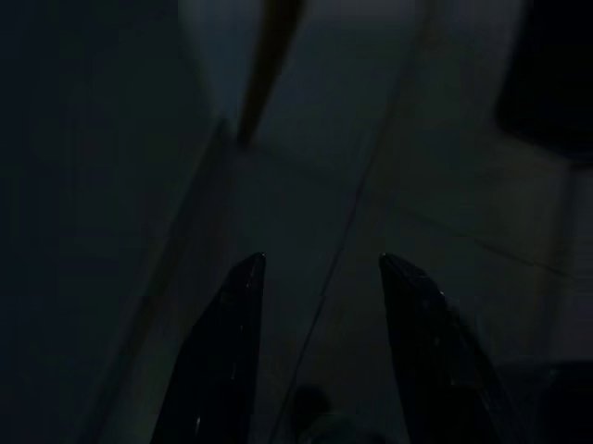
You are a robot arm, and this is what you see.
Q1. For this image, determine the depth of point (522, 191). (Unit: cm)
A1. 80.8

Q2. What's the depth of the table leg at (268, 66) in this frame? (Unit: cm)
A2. 52.9

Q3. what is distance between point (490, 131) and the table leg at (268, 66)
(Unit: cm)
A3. 54.2

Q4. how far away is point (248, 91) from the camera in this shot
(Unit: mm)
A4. 626

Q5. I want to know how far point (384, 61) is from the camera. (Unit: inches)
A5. 32.1

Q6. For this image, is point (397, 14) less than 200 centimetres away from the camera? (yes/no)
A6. Yes

